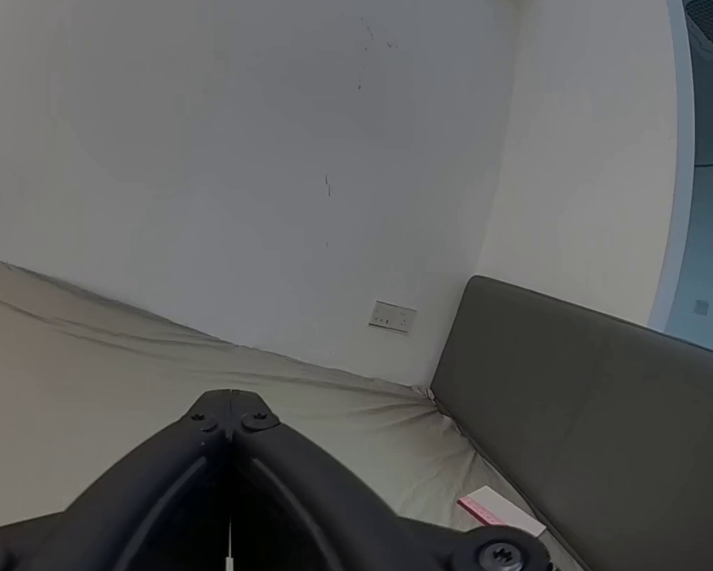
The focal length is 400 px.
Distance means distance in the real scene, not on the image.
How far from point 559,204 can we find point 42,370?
155.0 cm

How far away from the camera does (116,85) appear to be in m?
1.096

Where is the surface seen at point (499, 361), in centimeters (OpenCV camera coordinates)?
(47.4, 24.9, 125.6)

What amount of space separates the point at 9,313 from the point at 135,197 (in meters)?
0.605

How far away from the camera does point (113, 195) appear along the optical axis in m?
1.176

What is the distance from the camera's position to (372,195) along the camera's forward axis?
4.711 ft

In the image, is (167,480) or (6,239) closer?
(167,480)

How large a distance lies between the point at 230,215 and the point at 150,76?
0.601 meters

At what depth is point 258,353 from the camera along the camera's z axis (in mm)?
1388

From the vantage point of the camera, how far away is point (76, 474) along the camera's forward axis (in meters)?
0.496

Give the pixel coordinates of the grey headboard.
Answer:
(637,425)

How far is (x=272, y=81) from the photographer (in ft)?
4.125

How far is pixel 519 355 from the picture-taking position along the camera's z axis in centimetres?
117.6

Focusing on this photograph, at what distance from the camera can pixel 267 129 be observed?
1.287 m

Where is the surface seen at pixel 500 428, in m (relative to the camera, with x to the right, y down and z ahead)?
(0.458, 0.434, 1.142)

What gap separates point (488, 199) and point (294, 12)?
41.58 inches

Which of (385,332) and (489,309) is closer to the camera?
(489,309)
